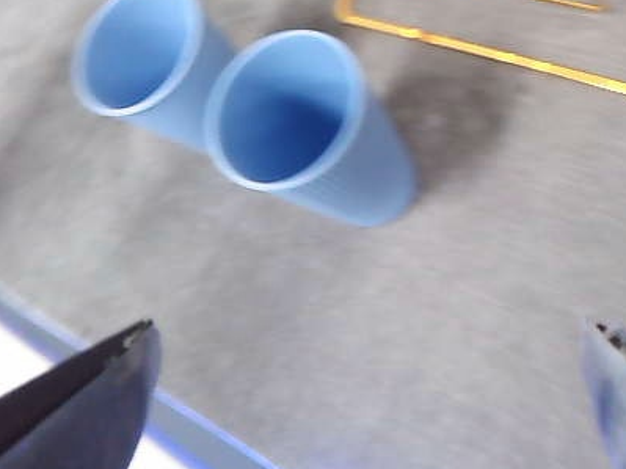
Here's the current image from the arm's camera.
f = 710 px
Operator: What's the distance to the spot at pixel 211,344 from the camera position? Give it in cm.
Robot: 44.6cm
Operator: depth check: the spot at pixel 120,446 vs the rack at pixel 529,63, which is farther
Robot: the rack at pixel 529,63
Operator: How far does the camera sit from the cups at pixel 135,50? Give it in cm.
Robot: 44.1cm
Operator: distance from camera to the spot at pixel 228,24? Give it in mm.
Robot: 519mm
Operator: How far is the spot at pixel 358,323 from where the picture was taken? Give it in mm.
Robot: 404mm
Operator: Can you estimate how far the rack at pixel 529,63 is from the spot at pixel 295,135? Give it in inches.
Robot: 5.6in
